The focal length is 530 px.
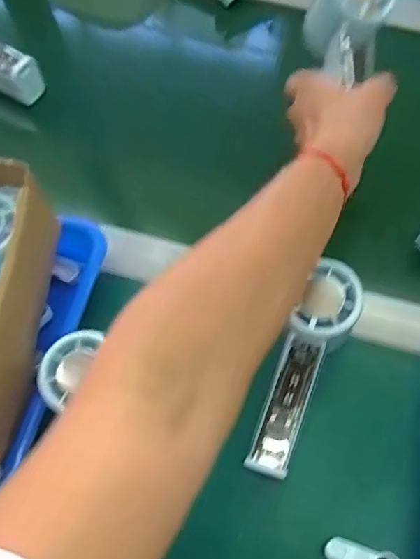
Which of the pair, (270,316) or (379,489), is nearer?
(270,316)

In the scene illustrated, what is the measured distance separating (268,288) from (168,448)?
100mm

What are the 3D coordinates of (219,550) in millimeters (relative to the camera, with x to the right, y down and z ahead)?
(7, 201, 366)

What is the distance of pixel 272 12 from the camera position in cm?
63.8

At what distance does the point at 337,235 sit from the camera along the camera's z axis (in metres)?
0.650

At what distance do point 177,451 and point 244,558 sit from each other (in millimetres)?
205

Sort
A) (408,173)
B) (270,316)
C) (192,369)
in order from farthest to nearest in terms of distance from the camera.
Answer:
(408,173) > (270,316) > (192,369)

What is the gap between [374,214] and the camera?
2.081ft

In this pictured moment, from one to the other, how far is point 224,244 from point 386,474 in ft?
0.746

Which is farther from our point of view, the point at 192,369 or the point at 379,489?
the point at 379,489

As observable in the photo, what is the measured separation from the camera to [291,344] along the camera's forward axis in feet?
1.217

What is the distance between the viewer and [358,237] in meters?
0.647

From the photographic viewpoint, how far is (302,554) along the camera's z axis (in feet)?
1.184

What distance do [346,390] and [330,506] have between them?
89 millimetres

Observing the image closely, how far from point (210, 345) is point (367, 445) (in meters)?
0.203

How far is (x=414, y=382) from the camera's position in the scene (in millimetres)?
383

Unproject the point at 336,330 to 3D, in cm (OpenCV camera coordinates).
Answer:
(8.9, 3.7, 36.0)

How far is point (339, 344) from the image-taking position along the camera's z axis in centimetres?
41.0

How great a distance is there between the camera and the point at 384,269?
2.123ft

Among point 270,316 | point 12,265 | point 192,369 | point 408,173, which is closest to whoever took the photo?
point 192,369

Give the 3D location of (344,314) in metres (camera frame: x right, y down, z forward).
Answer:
(0.094, 0.025, 0.362)

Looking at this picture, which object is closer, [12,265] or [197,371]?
[197,371]

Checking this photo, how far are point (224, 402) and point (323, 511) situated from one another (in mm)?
184
